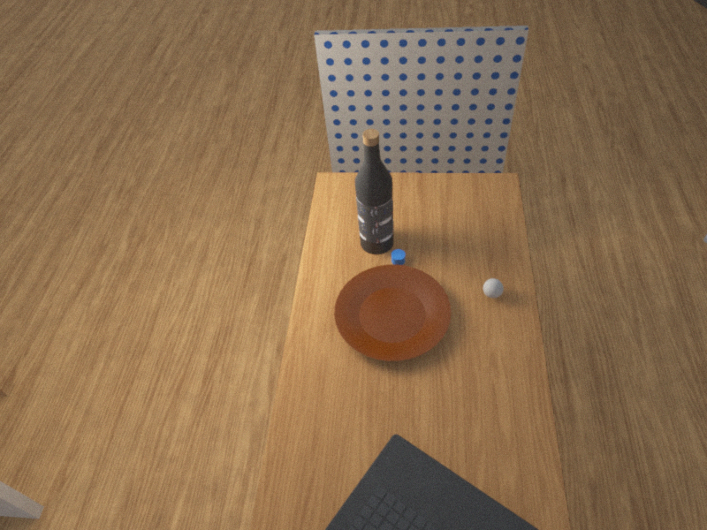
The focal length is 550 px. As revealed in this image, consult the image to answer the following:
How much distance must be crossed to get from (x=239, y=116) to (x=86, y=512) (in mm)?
1863

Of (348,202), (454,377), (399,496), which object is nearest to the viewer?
(399,496)

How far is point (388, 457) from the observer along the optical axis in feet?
3.054

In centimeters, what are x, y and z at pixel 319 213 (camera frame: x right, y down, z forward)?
(-8.1, -12.4, 132.4)

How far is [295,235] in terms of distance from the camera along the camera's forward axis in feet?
7.233

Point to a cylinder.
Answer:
(398, 257)

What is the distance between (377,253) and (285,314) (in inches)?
32.35

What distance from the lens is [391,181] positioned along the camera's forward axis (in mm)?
1098

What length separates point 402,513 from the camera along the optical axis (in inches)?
34.36

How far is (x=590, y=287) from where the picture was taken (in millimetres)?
1946

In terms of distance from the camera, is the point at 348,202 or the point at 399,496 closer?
the point at 399,496

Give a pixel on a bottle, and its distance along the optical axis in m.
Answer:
(374, 199), 1.097 m

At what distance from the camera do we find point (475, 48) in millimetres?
1376

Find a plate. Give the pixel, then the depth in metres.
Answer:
[392,313], 1.123 metres

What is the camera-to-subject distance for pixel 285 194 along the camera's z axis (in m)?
2.358

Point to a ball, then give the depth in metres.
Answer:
[493, 288], 1.105 metres

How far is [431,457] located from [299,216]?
1.481 m

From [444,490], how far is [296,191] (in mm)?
1671

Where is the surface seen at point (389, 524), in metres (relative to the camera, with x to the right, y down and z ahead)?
(0.056, 0.404, 0.863)

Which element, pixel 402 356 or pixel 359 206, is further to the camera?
pixel 359 206

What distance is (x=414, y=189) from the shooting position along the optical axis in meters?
1.352
